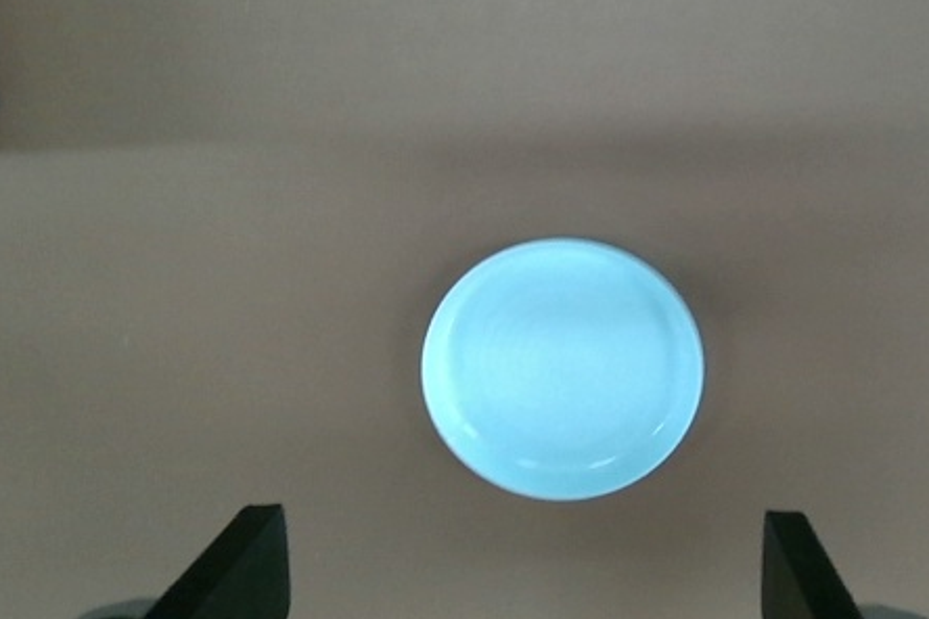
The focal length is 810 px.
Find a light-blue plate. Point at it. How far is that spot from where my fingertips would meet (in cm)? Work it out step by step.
Where the fingertips would meet: at (533, 532), depth ~ 16.4 cm
Light-blue plate: at (561, 348), depth ~ 55.0 cm
Ahead = object depth - fingertip depth = 55.0 - 16.4 = 38.6 cm
Right of the fingertips ~ -0.6 cm
Down from the fingertips ~ 1.5 cm
Straight-line distance = sqrt(ahead**2 + right**2 + down**2) = sqrt(38.6**2 + (-0.6)**2 + 1.5**2) = 38.6 cm
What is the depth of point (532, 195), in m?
0.527
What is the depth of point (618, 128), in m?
0.516
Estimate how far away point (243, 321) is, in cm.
55.1
